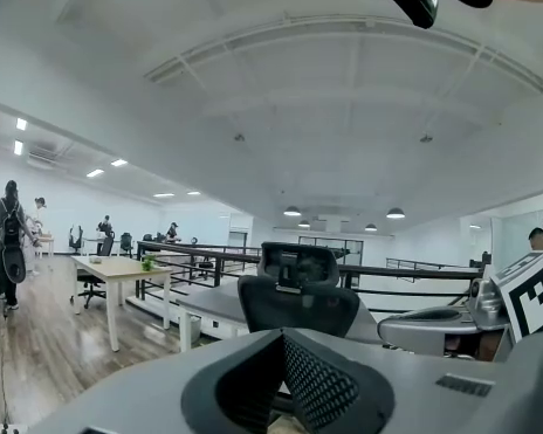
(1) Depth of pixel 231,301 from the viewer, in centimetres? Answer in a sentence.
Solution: The camera sees pixel 231,301 at a depth of 108 centimetres.
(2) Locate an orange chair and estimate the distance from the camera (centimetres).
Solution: I can't find the orange chair in this picture.
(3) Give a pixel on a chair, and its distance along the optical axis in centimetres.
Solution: 300,297, 64 centimetres
